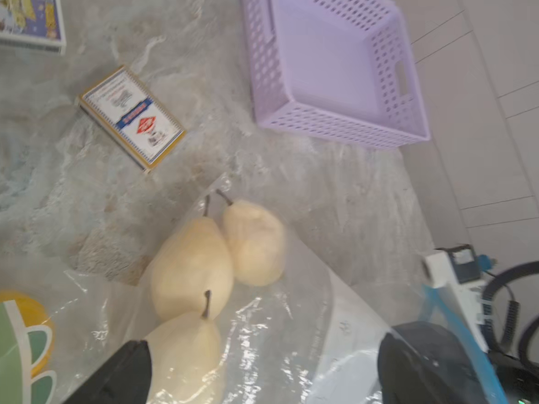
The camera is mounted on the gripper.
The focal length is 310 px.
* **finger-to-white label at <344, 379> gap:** 18.6 centimetres
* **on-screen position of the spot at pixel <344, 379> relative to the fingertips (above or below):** below
